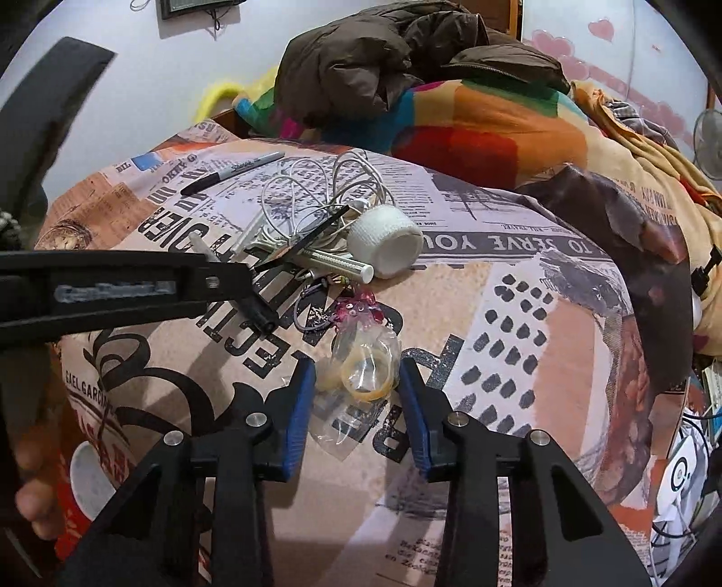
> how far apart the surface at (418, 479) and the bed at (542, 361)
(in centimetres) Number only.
9.0
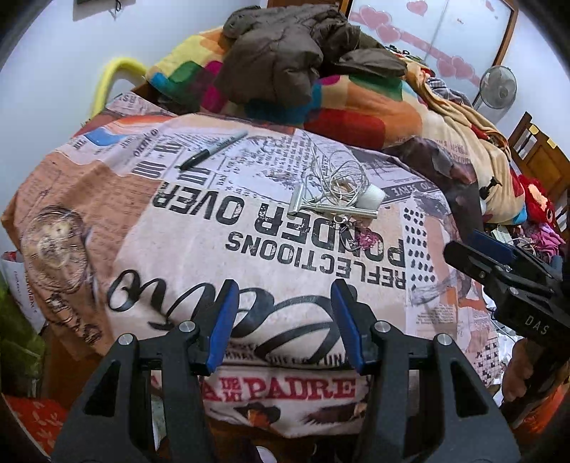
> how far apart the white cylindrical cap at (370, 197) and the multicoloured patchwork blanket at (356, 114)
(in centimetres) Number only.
26.3
